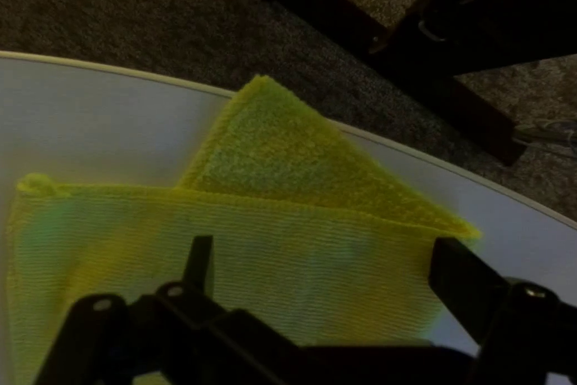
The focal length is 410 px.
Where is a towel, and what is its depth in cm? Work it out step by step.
Position in the image: (325, 230)
Edges: (10, 251), (421, 195)
Size in pixels = √((421 - 10)² + (251 - 195)²) = 415 px
Real size ≈ 18.3 cm
Distance from the camera = focal length · real size / size in pixels = 410 · 18.3 / 415 = 18.1 cm
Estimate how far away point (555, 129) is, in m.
0.57
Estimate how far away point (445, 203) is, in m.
0.17
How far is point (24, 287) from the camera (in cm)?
19.1
